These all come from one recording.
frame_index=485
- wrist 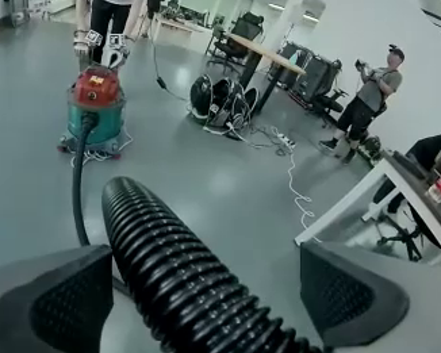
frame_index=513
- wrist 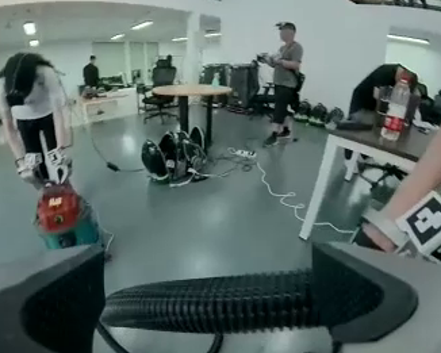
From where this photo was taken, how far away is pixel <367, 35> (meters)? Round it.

around 2.6 metres

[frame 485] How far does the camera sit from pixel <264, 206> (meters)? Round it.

around 1.4 metres

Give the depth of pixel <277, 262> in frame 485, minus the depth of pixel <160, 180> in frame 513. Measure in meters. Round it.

-0.7 metres

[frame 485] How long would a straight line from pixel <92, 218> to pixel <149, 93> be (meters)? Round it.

around 1.4 metres

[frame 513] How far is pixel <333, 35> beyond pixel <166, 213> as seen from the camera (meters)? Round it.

around 1.4 metres

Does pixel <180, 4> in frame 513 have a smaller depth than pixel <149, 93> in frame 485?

no

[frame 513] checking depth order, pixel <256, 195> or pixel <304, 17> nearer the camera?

pixel <256, 195>

